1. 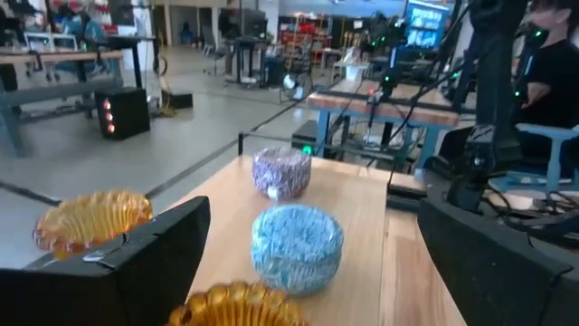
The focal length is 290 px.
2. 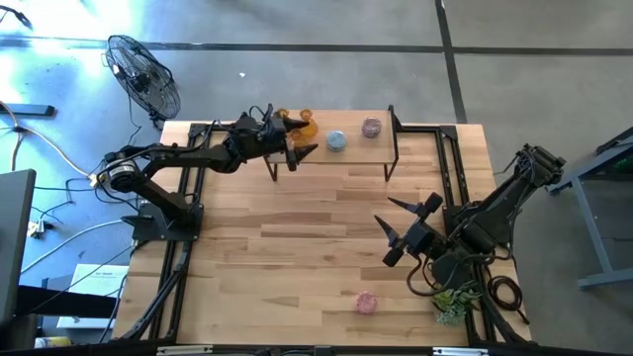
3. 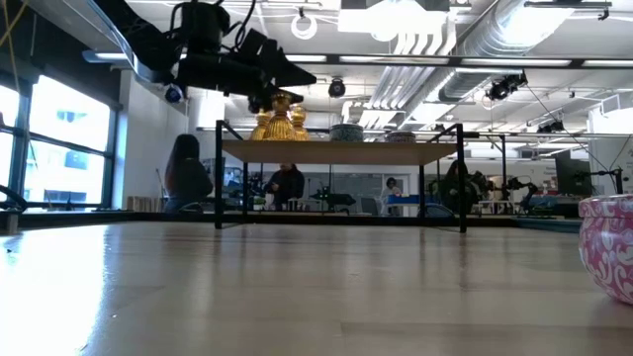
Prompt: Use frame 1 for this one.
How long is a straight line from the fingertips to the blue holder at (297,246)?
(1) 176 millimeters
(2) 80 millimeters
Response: 2

